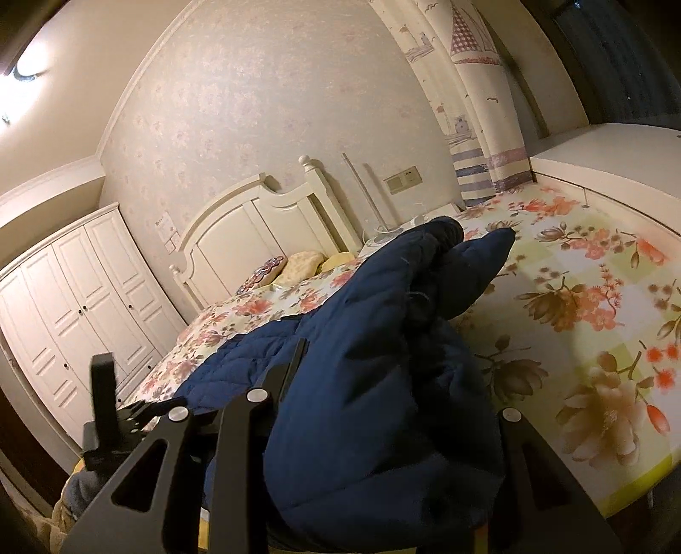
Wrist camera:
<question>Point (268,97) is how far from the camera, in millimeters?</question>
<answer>Around 1122 mm</answer>
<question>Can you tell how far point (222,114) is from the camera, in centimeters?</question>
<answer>Around 122.2 cm</answer>
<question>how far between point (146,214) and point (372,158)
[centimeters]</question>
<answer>Around 193.1 cm</answer>
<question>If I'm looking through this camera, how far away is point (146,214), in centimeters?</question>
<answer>Around 175.8 cm</answer>
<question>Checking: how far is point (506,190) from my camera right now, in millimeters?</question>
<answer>Around 487 mm</answer>
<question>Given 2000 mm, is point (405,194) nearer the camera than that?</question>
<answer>Yes</answer>
